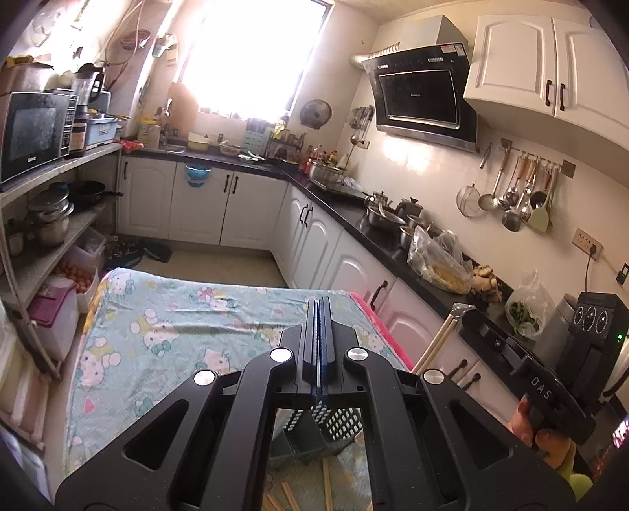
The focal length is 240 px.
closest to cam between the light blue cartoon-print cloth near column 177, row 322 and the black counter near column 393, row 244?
The light blue cartoon-print cloth
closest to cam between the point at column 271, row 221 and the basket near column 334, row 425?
The basket near column 334, row 425
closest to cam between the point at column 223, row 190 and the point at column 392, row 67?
The point at column 392, row 67
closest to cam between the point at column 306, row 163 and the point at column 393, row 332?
The point at column 393, row 332
